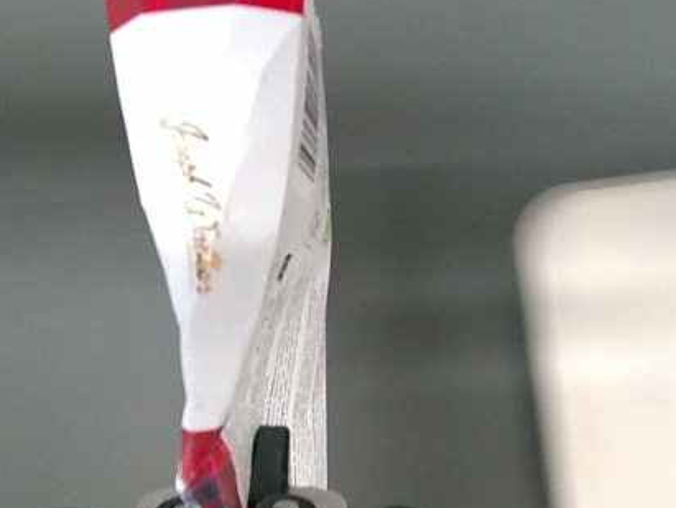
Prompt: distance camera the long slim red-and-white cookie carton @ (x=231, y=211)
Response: 10.6 centimeters

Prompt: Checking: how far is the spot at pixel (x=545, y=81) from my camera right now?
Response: 37.7 centimeters

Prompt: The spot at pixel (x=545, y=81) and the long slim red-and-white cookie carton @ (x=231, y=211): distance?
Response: 31.8 centimeters

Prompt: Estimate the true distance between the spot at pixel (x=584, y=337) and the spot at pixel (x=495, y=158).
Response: 11.6 centimeters

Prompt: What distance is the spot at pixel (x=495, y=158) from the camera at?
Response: 37.5 centimeters

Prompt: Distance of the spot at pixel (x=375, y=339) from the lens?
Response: 36.9 centimeters

